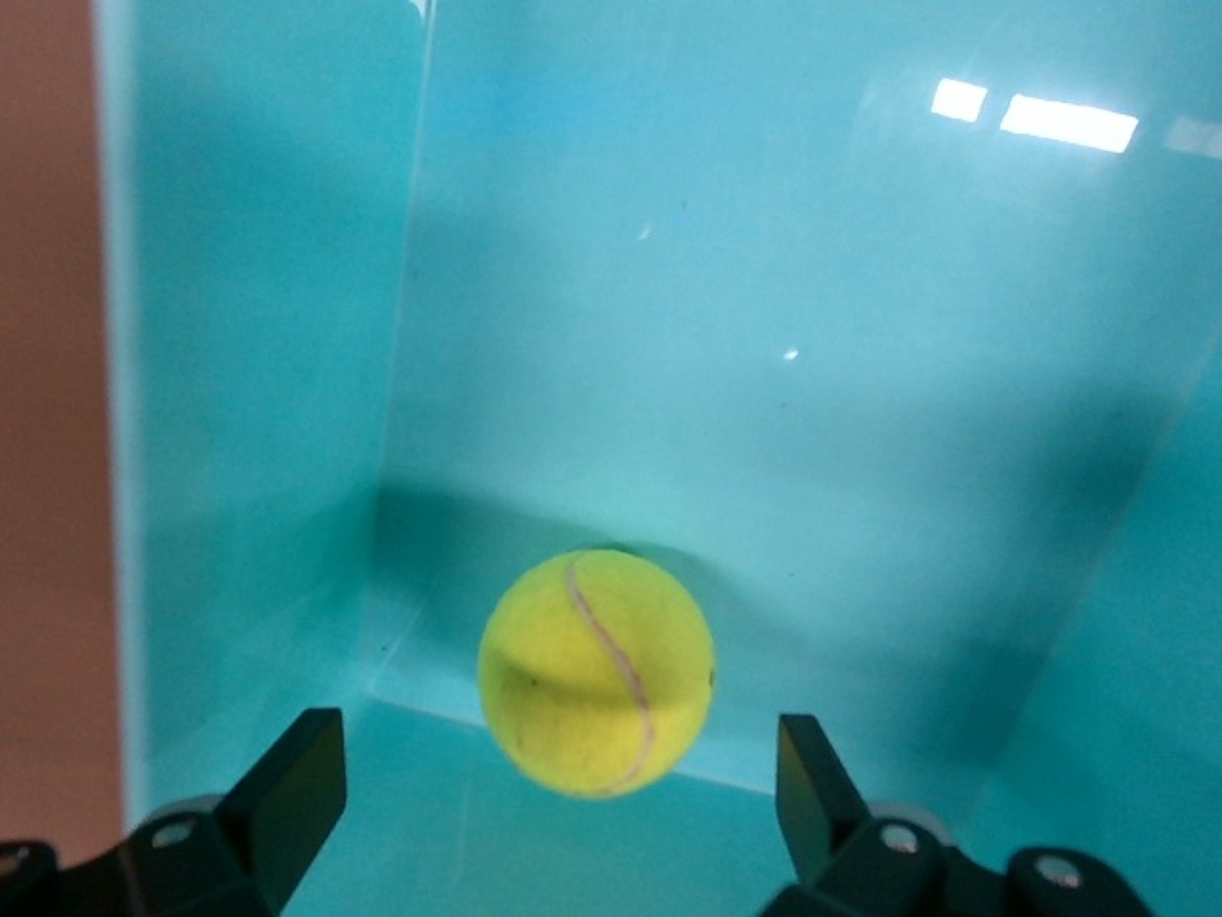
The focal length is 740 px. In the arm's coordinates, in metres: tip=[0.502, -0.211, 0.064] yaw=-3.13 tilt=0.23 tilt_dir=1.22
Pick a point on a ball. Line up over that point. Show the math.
Ball: pixel (596, 675)
Spot straight below the gripper: (575, 690)
Error right in the picture ≈ 0.005 m
Error up in the picture ≈ 0.004 m
Picture right, in the arm's axes = (cos(yaw), sin(yaw)) = (cos(-3.13), sin(-3.13)) = (-1.000, -0.012)
Picture up, in the arm's axes = (-sin(yaw), cos(yaw)) = (0.012, -1.000)
Move = error right * picture right + error up * picture up = 0.005 * (-1.000, -0.012) + 0.004 * (0.012, -1.000) = (-0.005, -0.004) m
Target = tip + move = (0.502, -0.211) + (-0.005, -0.004) = (0.497, -0.215) m
Distance to move = sqrt((-0.005)^2 + (-0.004)^2) = 0.006 m
Lined up to begin with (within 0.02 m)? 0.006 < 0.02, so yes
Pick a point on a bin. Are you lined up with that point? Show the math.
Bin: pixel (266, 381)
Spot straight below the gripper: (575, 690)
Error right in the picture ≈ -0.064 m
Error up in the picture ≈ 0.076 m
Picture right, in the arm's axes = (cos(yaw), sin(yaw)) = (cos(-3.13), sin(-3.13)) = (-1.000, -0.012)
Picture up, in the arm's axes = (-sin(yaw), cos(yaw)) = (0.012, -1.000)
Move = error right * picture right + error up * picture up = -0.064 * (-1.000, -0.012) + 0.076 * (0.012, -1.000) = (0.065, -0.075) m
Target = tip + move = (0.502, -0.211) + (0.065, -0.075) = (0.567, -0.286) m
Distance to move = sqrt(0.065^2 + (-0.075)^2) = 0.099 m
Lined up (within 0.02 m)? 0.099 >= 0.02, so no
